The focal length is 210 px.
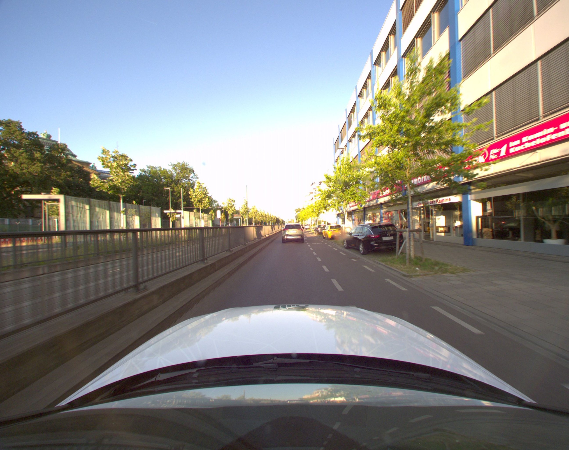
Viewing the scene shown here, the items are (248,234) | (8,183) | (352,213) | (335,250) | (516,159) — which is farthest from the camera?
(8,183)

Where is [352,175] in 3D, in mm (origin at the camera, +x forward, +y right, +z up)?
(15952, 4763, 3567)

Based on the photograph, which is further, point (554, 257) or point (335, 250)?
point (335, 250)

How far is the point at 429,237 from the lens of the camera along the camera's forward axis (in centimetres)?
1556

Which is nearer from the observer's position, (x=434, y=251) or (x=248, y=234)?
(x=434, y=251)

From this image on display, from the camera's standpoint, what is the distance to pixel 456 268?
6195 millimetres

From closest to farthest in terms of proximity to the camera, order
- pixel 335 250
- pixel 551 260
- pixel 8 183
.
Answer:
1. pixel 551 260
2. pixel 335 250
3. pixel 8 183

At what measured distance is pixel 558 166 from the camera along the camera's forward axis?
7.46 m

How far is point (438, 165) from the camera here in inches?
263

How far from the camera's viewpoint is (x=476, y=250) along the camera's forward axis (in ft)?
28.7

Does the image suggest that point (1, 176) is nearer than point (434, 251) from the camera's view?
No

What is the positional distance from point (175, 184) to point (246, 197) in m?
36.8

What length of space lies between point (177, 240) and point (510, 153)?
11291 millimetres

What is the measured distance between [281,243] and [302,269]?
10.2m

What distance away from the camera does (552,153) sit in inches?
260

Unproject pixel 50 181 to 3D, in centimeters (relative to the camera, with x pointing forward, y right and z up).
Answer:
(3870, -4322, 754)

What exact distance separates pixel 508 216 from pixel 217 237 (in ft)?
67.2

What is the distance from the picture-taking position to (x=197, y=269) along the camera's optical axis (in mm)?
5189

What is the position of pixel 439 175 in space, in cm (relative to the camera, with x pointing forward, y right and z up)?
(663, 471, 149)

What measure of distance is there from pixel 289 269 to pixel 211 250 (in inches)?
102

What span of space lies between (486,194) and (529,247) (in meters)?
2.72

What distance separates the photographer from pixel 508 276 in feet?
16.9

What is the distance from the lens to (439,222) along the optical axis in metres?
14.7
